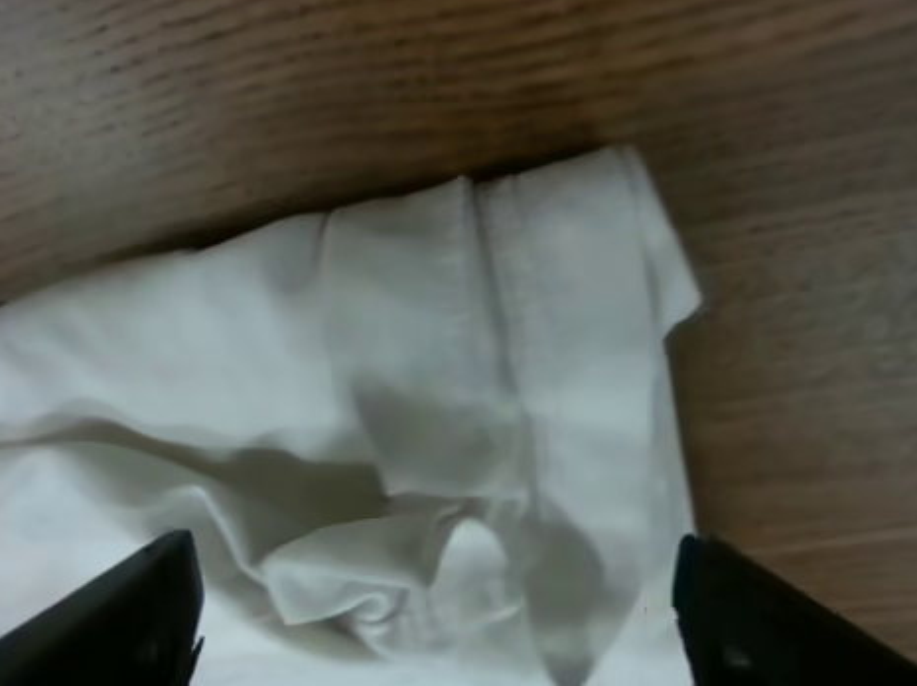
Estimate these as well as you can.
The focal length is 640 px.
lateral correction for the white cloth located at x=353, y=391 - left
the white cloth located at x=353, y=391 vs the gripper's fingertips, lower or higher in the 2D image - higher
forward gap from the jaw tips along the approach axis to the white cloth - 45 millimeters
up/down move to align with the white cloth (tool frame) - up 3 millimeters
